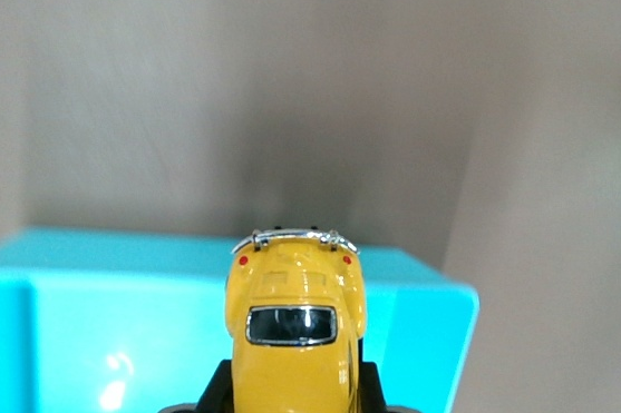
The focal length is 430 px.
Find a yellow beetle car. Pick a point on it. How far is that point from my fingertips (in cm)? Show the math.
Where the fingertips would meet: pixel (297, 385), depth: about 16.4 cm
Yellow beetle car: pixel (294, 311), depth: about 12.5 cm
Ahead = object depth - fingertip depth = 12.5 - 16.4 = -3.9 cm
Right of the fingertips: about 0.2 cm
Down from the fingertips: about -3.7 cm
Distance = sqrt(ahead^2 + right^2 + down^2) = sqrt((-3.9)^2 + 0.2^2 + (-3.7)^2) = 5.4 cm
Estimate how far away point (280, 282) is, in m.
0.131
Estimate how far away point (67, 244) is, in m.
0.272
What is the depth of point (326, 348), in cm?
12.4
